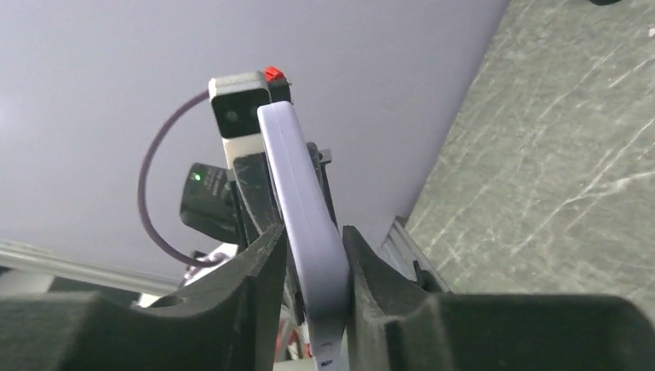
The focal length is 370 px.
Distance of the point at x=304, y=78 from the lens? Use cm.
73.2 centimeters
Estimate the distance from the camera to the point at x=176, y=136. Use cm.
73.3 centimeters
Where along the depth axis is the point at x=475, y=284, counting from the camera? Use cm.
57.1 centimeters
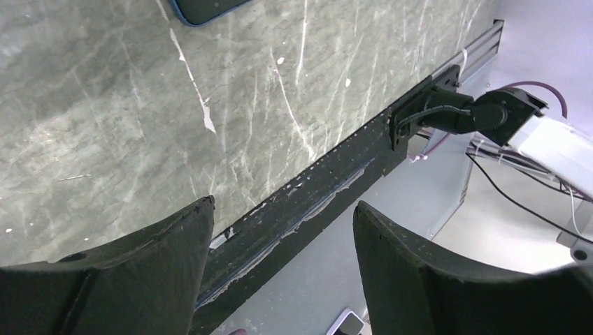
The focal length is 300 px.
Distance of the point at x=345, y=203 from the lens? Use cm.
44.8 centimeters
Estimate the distance from the camera to the point at x=108, y=193. Use cm.
22.0 centimeters
Where along the depth axis is the point at x=394, y=172, counting from the camera? Use cm.
52.3 centimeters
